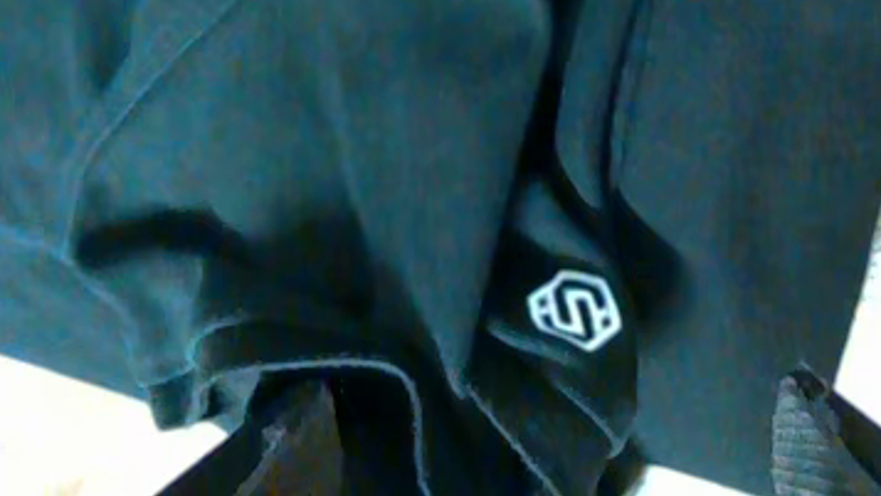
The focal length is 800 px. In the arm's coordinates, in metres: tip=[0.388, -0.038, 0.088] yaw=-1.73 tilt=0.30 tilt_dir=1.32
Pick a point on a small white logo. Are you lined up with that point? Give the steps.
Small white logo: pixel (576, 314)
Where the gripper would land: (680, 144)
Error right in the image ≈ -0.018 m
Error up in the image ≈ -0.037 m
Image right, in the arm's axes = (cos(yaw), sin(yaw)) = (cos(-1.73), sin(-1.73)) = (-0.159, -0.987)
Image up, in the arm's axes = (-sin(yaw), cos(yaw)) = (0.987, -0.159)
Move = error right × image right + error up × image up = -0.018 × (-0.159, -0.987) + (-0.037) × (0.987, -0.159) = (-0.034, 0.024) m
Goal = tip + move = (0.388, -0.038) + (-0.034, 0.024) = (0.354, -0.014) m
Length of the move = √((-0.034)² + 0.024²) = 0.042 m
Lined up (within 0.02 m)? 0.042 ≥ 0.02, so no
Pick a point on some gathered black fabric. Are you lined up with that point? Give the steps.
Gathered black fabric: pixel (351, 35)
Where the gripper would land: (680, 144)
Error right in the image ≈ -0.076 m
Error up in the image ≈ 0.020 m
Image right, in the arm's axes = (cos(yaw), sin(yaw)) = (cos(-1.73), sin(-1.73)) = (-0.159, -0.987)
Image up, in the arm's axes = (-sin(yaw), cos(yaw)) = (0.987, -0.159)
Move = error right × image right + error up × image up = -0.076 × (-0.159, -0.987) + 0.020 × (0.987, -0.159) = (0.032, 0.072) m
Goal = tip + move = (0.388, -0.038) + (0.032, 0.072) = (0.420, 0.034) m
Length of the move = √(0.032² + 0.072²) = 0.079 m
Lined up (within 0.02 m)? 0.079 ≥ 0.02, so no
